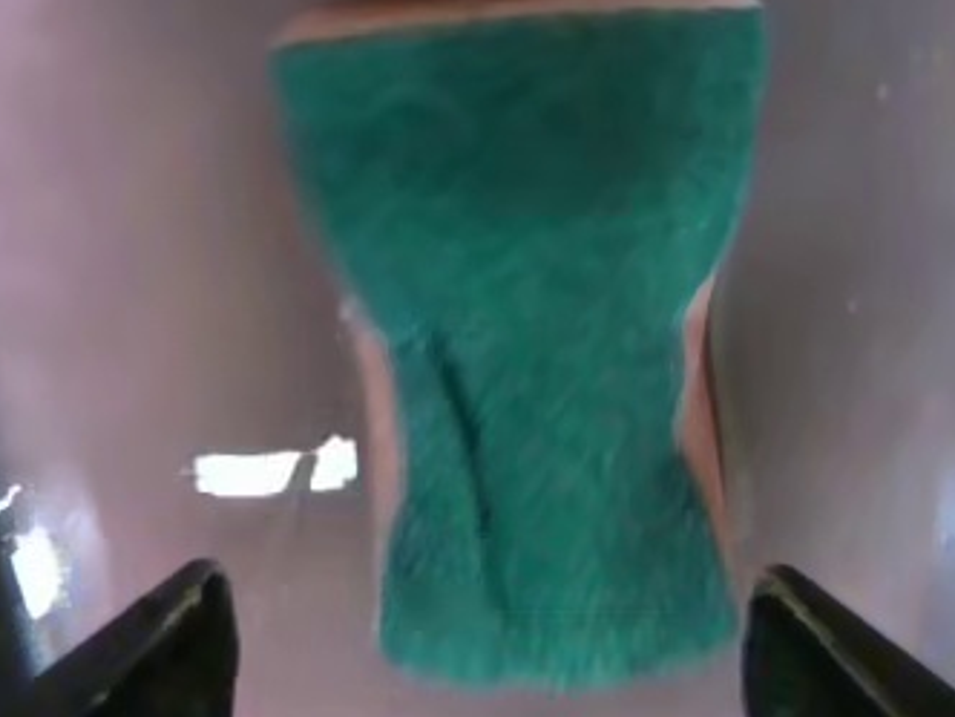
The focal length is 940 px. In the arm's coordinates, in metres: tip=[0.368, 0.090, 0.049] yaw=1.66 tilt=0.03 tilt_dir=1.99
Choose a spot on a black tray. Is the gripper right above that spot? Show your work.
Black tray: pixel (67, 133)
Where the gripper would land: (481, 495)
Gap right in the picture ≈ -0.056 m
Gap up in the picture ≈ 0.036 m
Picture right, in the arm's axes = (cos(yaw), sin(yaw)) = (cos(1.66), sin(1.66)) = (-0.089, 0.996)
Picture up, in the arm's axes = (-sin(yaw), cos(yaw)) = (-0.996, -0.089)
Move = gap right * picture right + gap up * picture up = -0.056 * (-0.089, 0.996) + 0.036 * (-0.996, -0.089) = (-0.031, -0.059) m
Target = tip + move = (0.368, 0.090) + (-0.031, -0.059) = (0.337, 0.031) m
Distance to move = sqrt((-0.031)^2 + (-0.059)^2) = 0.067 m
Lined up (within 0.02 m)? 0.067 >= 0.02, so no
